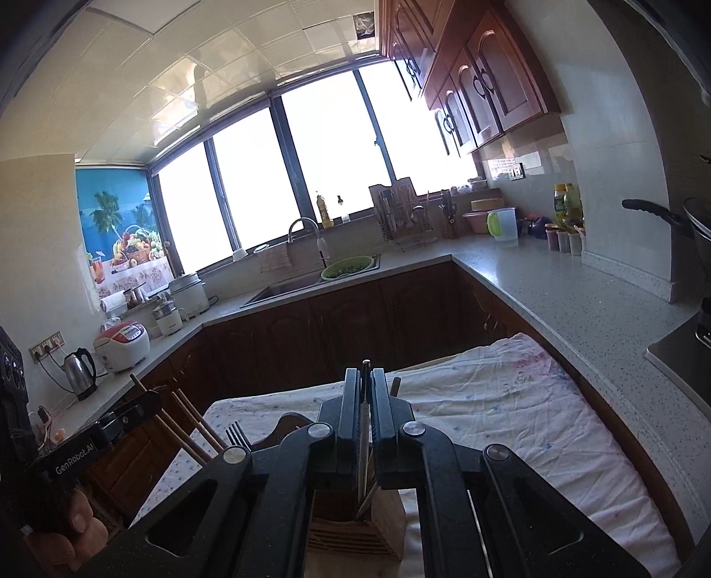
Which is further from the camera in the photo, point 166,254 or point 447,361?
point 166,254

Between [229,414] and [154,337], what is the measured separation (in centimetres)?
134.0

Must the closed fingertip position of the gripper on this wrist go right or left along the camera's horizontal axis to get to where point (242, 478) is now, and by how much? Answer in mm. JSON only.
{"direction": "left", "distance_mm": 32}

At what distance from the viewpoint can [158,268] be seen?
1843 mm

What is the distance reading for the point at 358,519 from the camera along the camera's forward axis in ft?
0.54

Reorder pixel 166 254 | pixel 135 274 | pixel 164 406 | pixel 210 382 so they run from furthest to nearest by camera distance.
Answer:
pixel 166 254
pixel 135 274
pixel 210 382
pixel 164 406

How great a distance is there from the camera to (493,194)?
1.56 m

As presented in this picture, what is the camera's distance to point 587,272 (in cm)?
55.9

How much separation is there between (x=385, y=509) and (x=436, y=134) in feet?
6.30

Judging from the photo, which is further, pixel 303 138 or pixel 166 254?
pixel 166 254

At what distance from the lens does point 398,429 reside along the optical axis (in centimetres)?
8.2

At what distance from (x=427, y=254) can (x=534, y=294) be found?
0.80 meters

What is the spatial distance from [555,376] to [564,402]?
0.220ft

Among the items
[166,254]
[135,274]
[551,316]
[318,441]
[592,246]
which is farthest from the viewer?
[166,254]

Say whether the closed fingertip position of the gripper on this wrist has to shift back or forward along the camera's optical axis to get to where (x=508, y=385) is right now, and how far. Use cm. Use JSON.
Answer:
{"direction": "forward", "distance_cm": 27.4}

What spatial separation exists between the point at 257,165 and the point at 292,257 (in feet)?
2.71

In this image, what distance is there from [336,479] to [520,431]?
0.36 meters

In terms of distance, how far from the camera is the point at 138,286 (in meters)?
1.49

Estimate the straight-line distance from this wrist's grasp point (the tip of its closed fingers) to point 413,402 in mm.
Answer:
350

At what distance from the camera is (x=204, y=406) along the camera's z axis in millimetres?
1251

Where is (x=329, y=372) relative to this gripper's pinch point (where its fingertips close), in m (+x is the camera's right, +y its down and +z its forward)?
(-0.170, 0.325, 1.318)

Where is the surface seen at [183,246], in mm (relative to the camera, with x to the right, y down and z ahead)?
(-1580, -524, 2030)

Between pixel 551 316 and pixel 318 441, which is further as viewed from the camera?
pixel 551 316

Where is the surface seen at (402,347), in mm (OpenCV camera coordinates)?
(210, 212, 1363)

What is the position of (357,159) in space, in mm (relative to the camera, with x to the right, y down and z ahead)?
(-23, -1030, 1748)

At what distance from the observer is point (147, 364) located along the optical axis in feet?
3.17

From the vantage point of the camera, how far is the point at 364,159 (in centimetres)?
174.5
